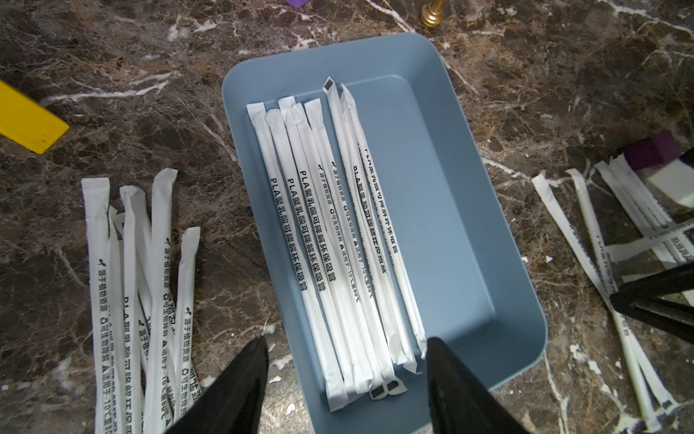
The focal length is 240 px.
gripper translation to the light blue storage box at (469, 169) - Right 4.4 in, then up 0.8 in, then forward 5.6 in.
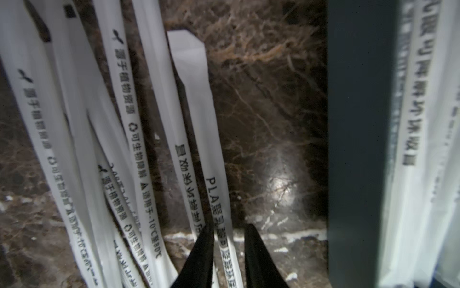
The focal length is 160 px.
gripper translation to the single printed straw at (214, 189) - Left 0.3 in, then up 0.9 in, then forward 0.3 in.
